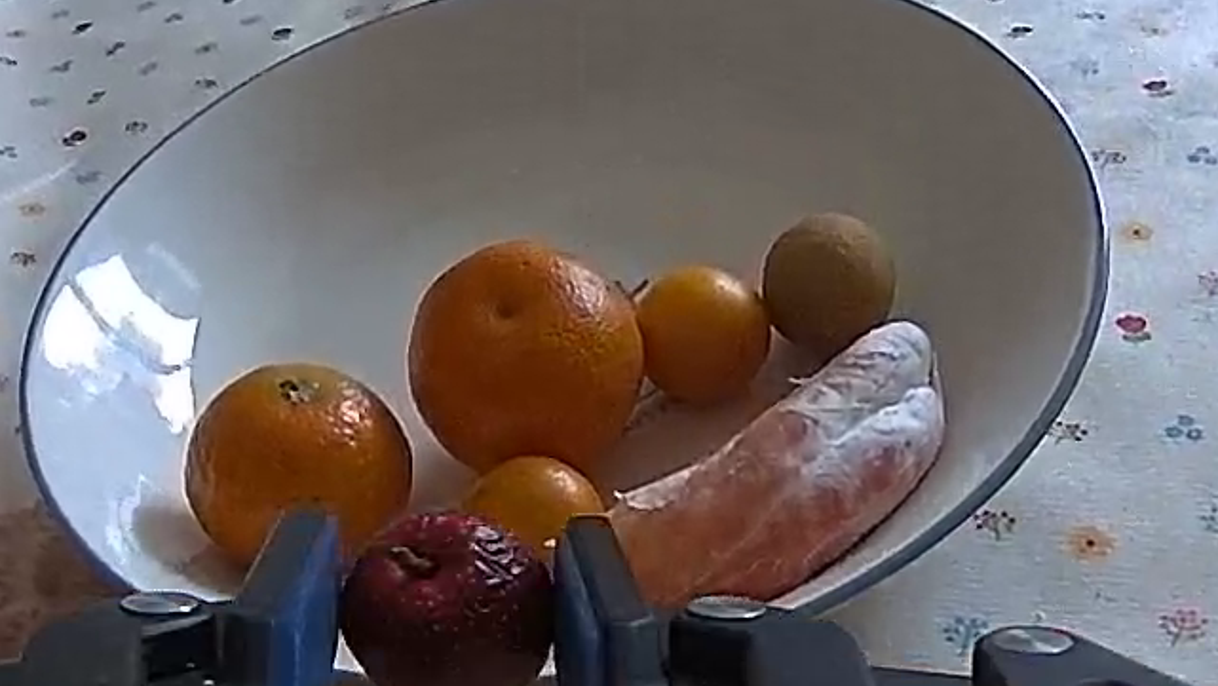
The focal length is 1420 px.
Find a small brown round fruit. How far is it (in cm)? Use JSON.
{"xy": [831, 280], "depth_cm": 25.3}
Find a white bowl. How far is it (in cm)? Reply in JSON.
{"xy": [652, 118], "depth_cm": 32.6}
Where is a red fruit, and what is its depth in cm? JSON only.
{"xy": [451, 597], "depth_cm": 12.4}
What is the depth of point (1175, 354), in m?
0.25
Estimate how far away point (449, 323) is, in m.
0.25
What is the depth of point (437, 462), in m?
0.26
